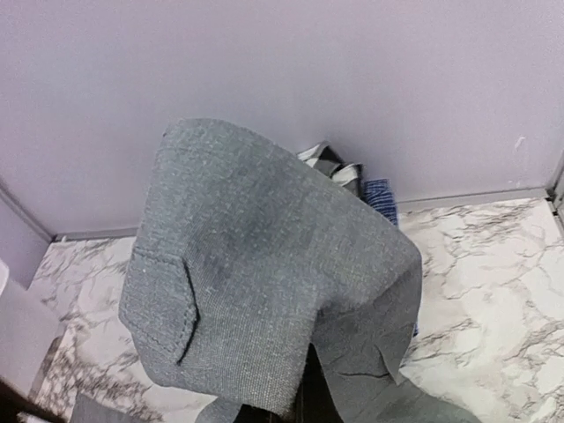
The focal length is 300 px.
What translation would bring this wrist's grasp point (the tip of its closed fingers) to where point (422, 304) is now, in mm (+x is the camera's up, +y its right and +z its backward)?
(-64, 178, -233)

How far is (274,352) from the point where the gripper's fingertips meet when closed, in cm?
3.4

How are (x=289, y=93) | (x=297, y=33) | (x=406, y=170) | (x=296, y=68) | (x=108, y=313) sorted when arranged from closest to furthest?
(x=297, y=33) → (x=296, y=68) → (x=289, y=93) → (x=406, y=170) → (x=108, y=313)

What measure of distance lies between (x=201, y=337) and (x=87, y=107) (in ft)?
1.482

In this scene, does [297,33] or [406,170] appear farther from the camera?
[406,170]

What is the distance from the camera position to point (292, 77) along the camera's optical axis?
323 millimetres

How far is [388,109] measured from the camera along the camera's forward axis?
0.333 metres

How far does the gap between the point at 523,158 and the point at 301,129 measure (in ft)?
1.095

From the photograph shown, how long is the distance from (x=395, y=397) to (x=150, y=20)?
0.485 metres

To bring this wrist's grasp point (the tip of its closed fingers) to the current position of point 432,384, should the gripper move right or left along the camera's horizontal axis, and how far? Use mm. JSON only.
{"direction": "right", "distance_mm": 169}

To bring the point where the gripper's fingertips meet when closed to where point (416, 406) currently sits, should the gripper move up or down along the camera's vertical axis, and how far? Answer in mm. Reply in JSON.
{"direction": "down", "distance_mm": 147}

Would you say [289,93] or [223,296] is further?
[289,93]

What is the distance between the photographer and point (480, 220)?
36.7 centimetres

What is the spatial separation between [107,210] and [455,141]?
2.097 feet

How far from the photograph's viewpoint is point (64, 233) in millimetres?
691

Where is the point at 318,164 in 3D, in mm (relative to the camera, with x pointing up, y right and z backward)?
(51, 50, -343)

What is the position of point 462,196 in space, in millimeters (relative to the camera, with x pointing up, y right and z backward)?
(20, 286, -404)

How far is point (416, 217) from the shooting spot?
0.409 metres

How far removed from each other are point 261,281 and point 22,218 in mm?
913

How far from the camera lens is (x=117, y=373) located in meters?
0.378

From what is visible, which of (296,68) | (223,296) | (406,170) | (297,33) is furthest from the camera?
(406,170)

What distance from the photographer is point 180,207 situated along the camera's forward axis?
80 mm

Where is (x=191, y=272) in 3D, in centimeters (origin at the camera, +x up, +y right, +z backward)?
(-1.6, -2.1, -7.3)

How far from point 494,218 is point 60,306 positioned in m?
0.815

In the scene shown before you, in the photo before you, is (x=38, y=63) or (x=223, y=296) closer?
(x=223, y=296)

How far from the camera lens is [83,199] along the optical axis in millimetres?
561

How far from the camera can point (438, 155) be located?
36.8 centimetres
